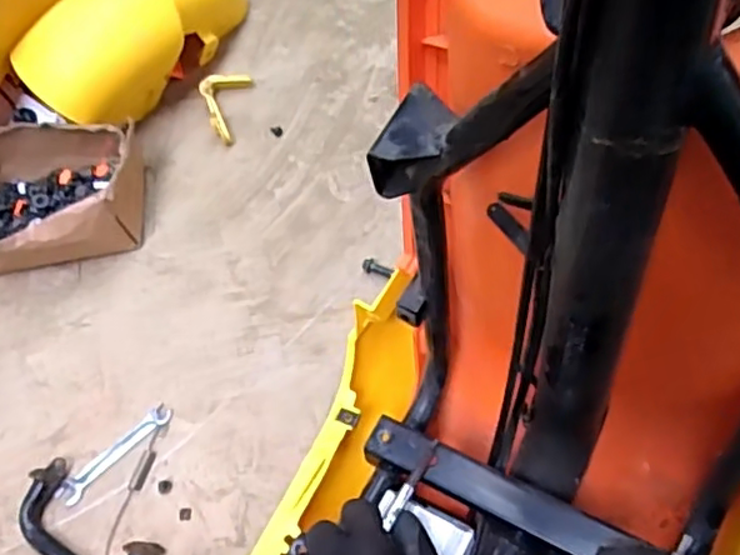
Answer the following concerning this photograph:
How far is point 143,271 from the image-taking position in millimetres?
827

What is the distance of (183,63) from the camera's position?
0.94 m

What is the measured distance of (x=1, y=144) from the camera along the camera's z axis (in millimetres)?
839

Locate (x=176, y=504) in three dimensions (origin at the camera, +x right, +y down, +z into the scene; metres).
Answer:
(-0.190, 0.223, 0.700)

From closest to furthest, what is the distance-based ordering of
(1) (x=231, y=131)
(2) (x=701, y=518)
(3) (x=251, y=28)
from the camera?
(2) (x=701, y=518), (1) (x=231, y=131), (3) (x=251, y=28)

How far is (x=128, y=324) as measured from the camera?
798 millimetres

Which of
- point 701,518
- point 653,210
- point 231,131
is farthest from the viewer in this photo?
point 231,131

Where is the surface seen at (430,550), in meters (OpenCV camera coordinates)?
(0.038, 0.171, 0.445)

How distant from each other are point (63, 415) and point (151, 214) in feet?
0.84

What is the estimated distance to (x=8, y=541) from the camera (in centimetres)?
69.3

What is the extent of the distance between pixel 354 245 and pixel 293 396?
0.638 ft

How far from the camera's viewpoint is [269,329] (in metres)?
0.79

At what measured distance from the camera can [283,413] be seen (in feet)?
2.45

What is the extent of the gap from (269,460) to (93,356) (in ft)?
0.76

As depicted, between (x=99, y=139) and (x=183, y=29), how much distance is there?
17.2 centimetres

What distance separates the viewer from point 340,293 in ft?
2.64

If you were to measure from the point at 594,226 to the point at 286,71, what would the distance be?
2.455ft

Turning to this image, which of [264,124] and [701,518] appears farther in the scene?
[264,124]

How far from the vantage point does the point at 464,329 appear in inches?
21.11

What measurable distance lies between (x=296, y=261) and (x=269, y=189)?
11.1 centimetres

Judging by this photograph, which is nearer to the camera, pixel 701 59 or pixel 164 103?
pixel 701 59

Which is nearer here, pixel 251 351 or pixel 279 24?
pixel 251 351

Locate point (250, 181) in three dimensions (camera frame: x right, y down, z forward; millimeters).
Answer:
(-148, -119, 883)
